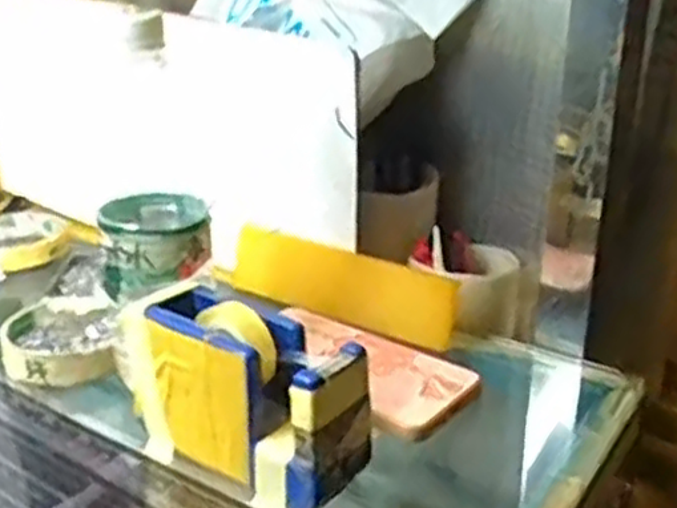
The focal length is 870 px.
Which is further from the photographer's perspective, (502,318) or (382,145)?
(382,145)

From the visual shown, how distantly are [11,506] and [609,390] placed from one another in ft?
1.176

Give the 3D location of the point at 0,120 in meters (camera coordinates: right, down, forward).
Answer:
(-0.323, -0.128, 0.848)

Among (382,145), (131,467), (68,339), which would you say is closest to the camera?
(131,467)

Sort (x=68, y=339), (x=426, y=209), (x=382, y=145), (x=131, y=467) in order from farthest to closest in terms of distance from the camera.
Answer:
(x=382, y=145)
(x=426, y=209)
(x=68, y=339)
(x=131, y=467)

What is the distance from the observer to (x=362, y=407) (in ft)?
1.447

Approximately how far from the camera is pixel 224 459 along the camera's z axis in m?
0.459

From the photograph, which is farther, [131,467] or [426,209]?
[426,209]

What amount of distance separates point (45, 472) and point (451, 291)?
11.11 inches

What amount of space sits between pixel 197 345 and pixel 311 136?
0.775ft

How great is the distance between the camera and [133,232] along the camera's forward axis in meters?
0.502

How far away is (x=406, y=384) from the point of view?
1.745 ft

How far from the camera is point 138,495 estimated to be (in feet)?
1.493

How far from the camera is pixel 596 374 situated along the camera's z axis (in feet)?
1.884

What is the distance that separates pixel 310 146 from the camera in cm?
63.9

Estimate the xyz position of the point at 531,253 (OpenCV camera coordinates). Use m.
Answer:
(0.150, -0.001, 0.671)

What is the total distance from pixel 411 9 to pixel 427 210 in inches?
6.14

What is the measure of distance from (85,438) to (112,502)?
66 millimetres

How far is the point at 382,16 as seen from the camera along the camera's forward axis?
0.643m

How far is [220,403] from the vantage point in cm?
44.5

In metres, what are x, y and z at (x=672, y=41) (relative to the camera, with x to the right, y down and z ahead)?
(0.229, -0.146, 0.585)

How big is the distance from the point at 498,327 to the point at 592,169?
157mm

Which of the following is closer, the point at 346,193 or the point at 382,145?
the point at 346,193
